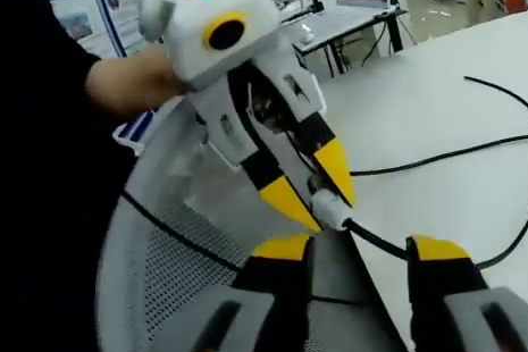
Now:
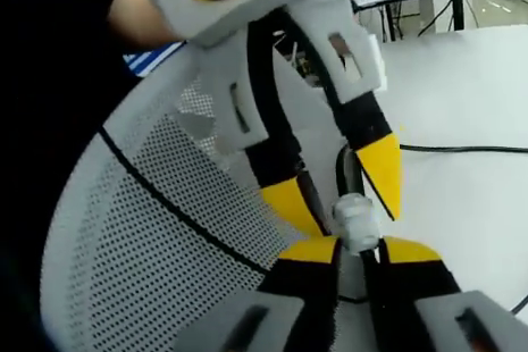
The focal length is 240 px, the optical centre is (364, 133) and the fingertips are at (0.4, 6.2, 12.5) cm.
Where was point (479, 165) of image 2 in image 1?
[439, 170]
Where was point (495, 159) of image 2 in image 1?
[453, 161]
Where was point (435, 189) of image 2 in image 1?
[404, 199]
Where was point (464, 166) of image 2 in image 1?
[427, 174]
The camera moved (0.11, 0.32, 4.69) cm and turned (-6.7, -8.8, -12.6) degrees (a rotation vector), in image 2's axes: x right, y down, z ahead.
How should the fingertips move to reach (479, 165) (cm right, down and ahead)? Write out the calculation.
Match in image 1: (439, 170)
Lens distortion: too large to triangulate
Depth by eye ≈ 27.5 cm
Right of the camera ≈ 14.5 cm
Down from the camera ≈ 4.0 cm
From the fingertips = (right, down, depth) - fingertips = (14.5, 4.0, 27.5) - (0.4, 6.2, 12.5) = (14.1, -2.2, 15.0) cm
Between the fingers? no
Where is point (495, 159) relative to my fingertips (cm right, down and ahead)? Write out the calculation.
Match in image 1: (453, 161)
Lens distortion: too large to triangulate
Depth by eye ≈ 27.4 cm
Right of the camera ≈ 16.9 cm
Down from the camera ≈ 3.4 cm
From the fingertips = (right, down, depth) - fingertips = (16.9, 3.4, 27.4) - (0.4, 6.2, 12.5) = (16.5, -2.8, 14.9) cm
Between the fingers? no
